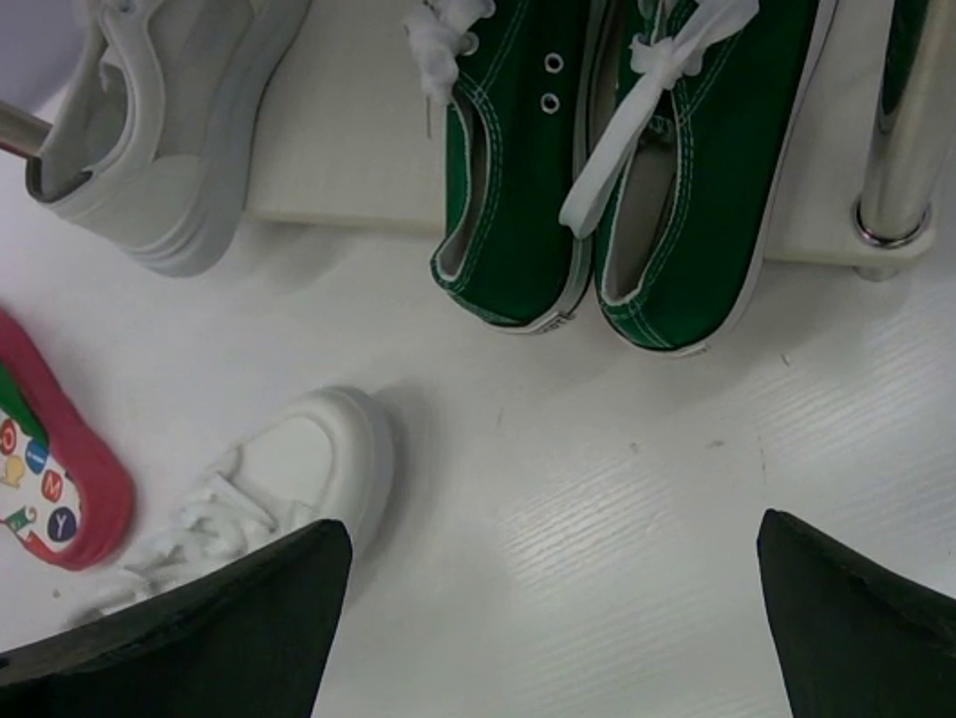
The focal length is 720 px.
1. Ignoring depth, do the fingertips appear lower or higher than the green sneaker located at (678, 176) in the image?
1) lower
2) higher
1
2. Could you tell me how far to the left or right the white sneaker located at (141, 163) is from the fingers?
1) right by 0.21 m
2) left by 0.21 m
2
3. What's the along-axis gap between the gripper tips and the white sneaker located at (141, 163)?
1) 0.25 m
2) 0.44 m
1
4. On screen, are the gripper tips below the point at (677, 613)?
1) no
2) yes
1
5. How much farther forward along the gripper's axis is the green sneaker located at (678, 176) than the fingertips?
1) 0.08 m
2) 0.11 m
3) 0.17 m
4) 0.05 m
3
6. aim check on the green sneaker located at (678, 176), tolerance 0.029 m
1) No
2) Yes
1
